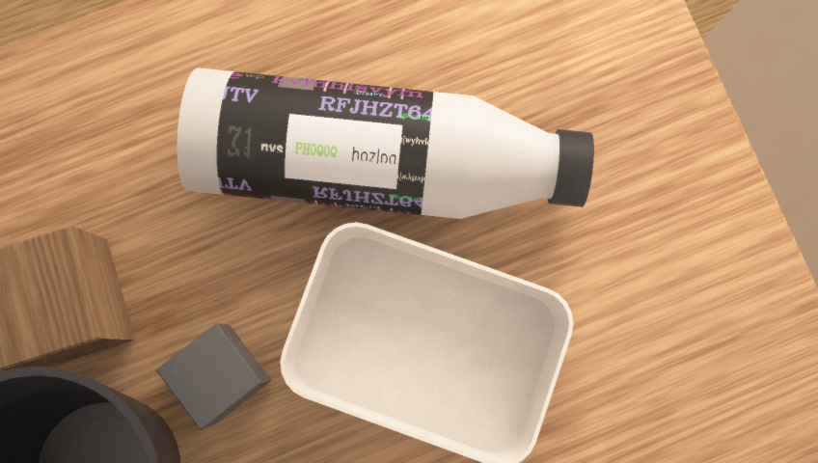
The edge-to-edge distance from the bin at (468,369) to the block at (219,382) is 0.009 m.
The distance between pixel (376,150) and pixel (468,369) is 0.101 m.
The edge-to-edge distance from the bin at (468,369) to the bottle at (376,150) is 0.007 m.
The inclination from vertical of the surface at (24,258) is 90°.
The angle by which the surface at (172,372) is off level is 0°.
